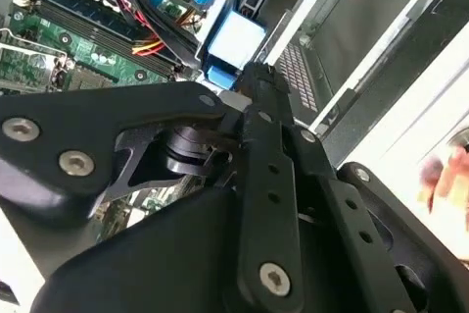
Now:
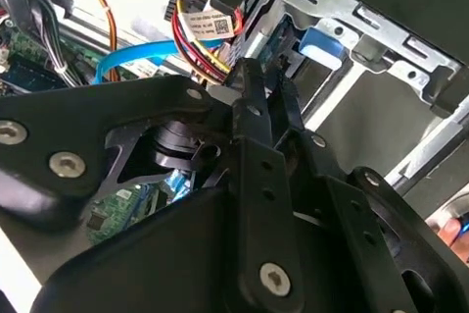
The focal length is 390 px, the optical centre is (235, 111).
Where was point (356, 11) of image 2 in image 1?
out of view
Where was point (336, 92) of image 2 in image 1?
out of view
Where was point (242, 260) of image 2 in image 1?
on the gripper
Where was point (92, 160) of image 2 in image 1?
on the gripper
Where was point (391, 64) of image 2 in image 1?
out of view
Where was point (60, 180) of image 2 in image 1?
on the gripper
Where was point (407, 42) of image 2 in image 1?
out of view
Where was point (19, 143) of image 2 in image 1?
on the gripper
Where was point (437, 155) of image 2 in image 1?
out of view
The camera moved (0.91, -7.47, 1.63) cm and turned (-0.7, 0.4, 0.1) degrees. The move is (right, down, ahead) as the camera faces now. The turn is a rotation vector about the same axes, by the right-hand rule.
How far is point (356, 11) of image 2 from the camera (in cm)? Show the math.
Same point in image 1: out of view, so can't triangulate
Depth ≈ 12.9 cm
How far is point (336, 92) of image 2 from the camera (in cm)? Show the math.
Same point in image 1: out of view, so can't triangulate
Depth ≈ 16.3 cm
